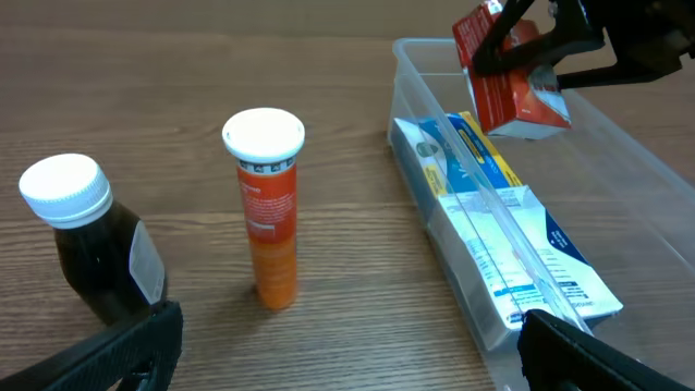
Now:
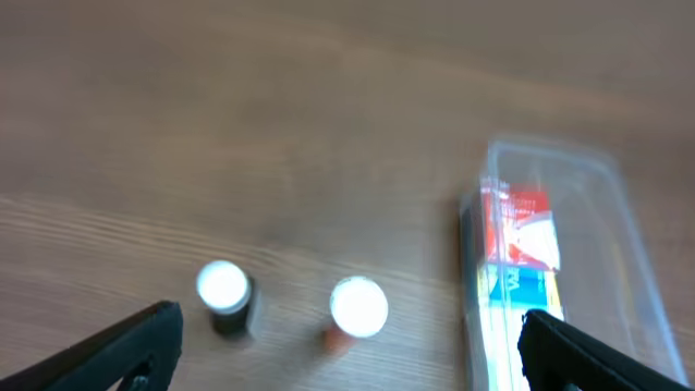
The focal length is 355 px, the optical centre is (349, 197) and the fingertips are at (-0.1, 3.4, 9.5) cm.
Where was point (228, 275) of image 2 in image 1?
[73, 161]
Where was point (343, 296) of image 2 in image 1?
[239, 124]
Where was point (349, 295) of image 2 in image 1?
[251, 119]
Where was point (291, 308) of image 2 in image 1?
[207, 270]
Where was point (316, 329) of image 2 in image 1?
[246, 284]
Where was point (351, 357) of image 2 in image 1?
[300, 305]
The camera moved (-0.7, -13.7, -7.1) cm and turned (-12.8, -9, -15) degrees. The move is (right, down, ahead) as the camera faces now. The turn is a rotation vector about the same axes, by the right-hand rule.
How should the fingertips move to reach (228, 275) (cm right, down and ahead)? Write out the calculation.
In image 1: (73, 161)
Lens distortion: small
Corrected for the turn = (73, 161) rotated by (12.8, 9, 15) degrees = (166, 24)
Parallax in y = 24 - 275 = -251 px
Pixels from centre = 24 - 197 = -173 px
Depth = (focal length * move down - pixels from centre * move ahead) / parallax = (355 * (-13.7) - (-173) * (-7.1)) / (-251) = (-4863.5 - 1228.3) / (-251) = -6091.8 / (-251) = 24.3 cm
Right of the camera = (x - centre x) * depth / focal length = (228 - 349) * 24.3 / 355 = -8.3 cm
Down from the camera = (y - centre y) * depth / focal length = (275 - 197) * 24.3 / 355 = 5.3 cm
Offset = (right, down, depth) - fingertips = (-8.3, 5.3, 24.3) - (-0.1, 3.4, 9.5) = (-8.2, 1.9, 14.8) cm
If I closed now, would that point be between the fingertips? no
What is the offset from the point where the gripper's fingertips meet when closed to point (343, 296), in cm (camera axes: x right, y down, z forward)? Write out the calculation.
In image 1: (239, 124)
Lens distortion: small
Corrected for the turn = (239, 124) rotated by (12.8, 9, 15) degrees = (325, 20)
Parallax in y = 20 - 296 = -276 px
Pixels from centre = 20 - 197 = -177 px
Depth = (focal length * move down - pixels from centre * move ahead) / parallax = (355 * (-13.7) - (-177) * (-7.1)) / (-276) = (-4863.5 - 1256.7) / (-276) = -6120.2 / (-276) = 22.2 cm
Right of the camera = (x - centre x) * depth / focal length = (343 - 349) * 22.2 / 355 = -0.4 cm
Down from the camera = (y - centre y) * depth / focal length = (296 - 197) * 22.2 / 355 = 6.2 cm
Offset = (right, down, depth) - fingertips = (-0.4, 6.2, 22.2) - (-0.1, 3.4, 9.5) = (-0.3, 2.8, 12.7) cm
If I closed now, would that point be between the fingertips? no
